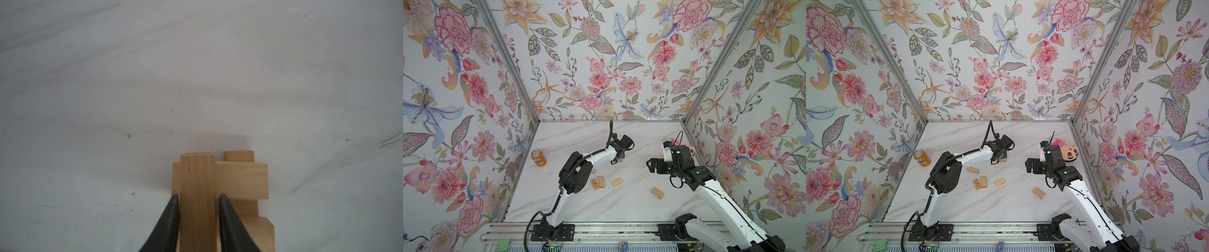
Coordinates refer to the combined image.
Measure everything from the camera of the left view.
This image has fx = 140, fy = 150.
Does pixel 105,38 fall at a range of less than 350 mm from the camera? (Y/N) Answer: Y.
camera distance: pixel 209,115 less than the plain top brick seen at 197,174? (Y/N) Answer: N.
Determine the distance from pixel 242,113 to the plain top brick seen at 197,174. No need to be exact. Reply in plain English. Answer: Estimated: 80 mm.
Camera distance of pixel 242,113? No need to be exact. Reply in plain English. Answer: 147 mm, roughly.
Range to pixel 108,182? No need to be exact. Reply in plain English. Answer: About 138 mm.
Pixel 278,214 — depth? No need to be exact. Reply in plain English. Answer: It's 132 mm away.
